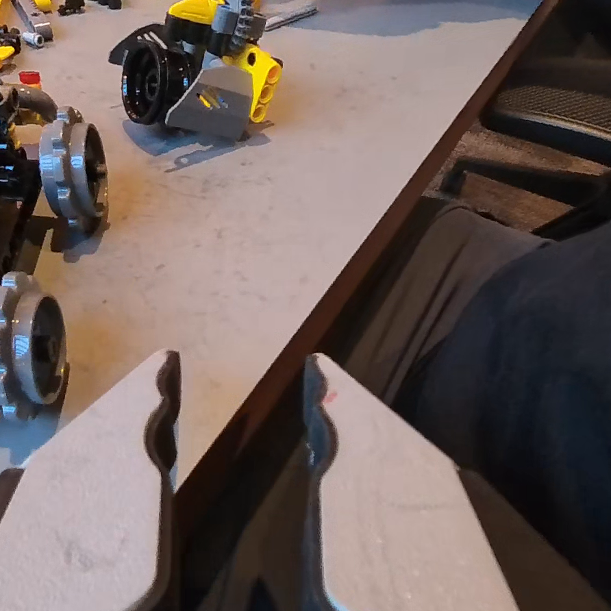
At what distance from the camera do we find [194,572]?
138 millimetres

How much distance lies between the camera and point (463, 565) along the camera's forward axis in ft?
0.241

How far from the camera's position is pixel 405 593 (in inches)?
2.68

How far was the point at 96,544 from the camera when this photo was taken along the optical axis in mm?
71

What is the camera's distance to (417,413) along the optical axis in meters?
0.223
